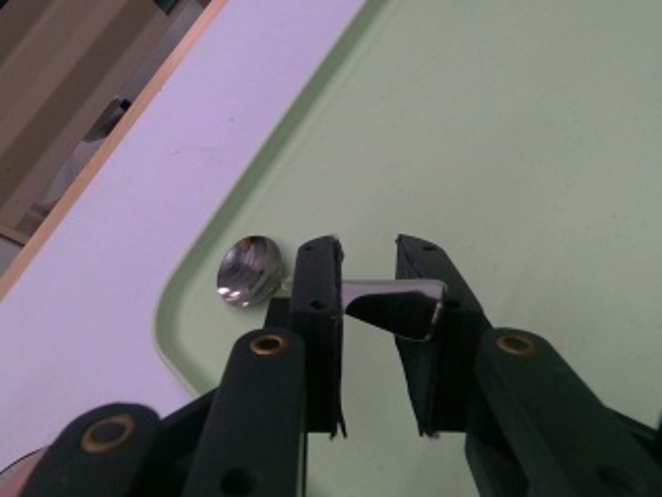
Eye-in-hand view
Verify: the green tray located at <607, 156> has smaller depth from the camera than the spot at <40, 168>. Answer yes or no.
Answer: Yes.
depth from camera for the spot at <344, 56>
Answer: 26.6 centimetres.
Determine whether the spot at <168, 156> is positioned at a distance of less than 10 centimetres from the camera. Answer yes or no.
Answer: No.
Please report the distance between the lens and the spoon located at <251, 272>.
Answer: 21.0 centimetres.
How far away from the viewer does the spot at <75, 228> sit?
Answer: 35.2 centimetres.
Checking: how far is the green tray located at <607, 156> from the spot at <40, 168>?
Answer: 146.1 centimetres.
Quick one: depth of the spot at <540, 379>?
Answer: 6.3 centimetres.
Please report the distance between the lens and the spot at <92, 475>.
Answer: 5.0 centimetres.
